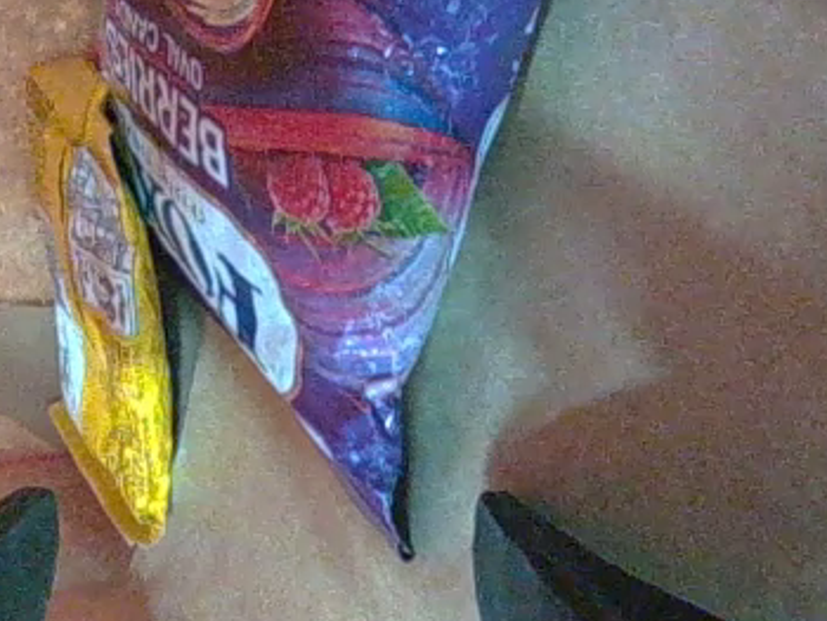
After img = np.fliplr(img), which side of the purple packet located at (313, 69) is the small yellow packet located at (112, 414) on, right or left?
A. left
B. right
B.
A laser rangefinder at the camera fires one pulse that strikes both the small yellow packet located at (112, 414) and the purple packet located at (313, 69). Does the reflection off the small yellow packet located at (112, 414) come back later?
A. yes
B. no
A.
If the camera's near clipping plane were pushed steadily outward, which of the purple packet located at (313, 69) or the small yellow packet located at (112, 414) would get clipped first?
A. the purple packet
B. the small yellow packet
A.
Which arrow key, left or right, moves a cursor on this image from the small yellow packet located at (112, 414) toward the purple packet located at (313, 69)?
A. left
B. right
B.
In top-left-origin pixel coordinates, is the y of the purple packet located at (313, 69) minus the y of the small yellow packet located at (112, 414) negative or positive?
A. negative
B. positive
A.
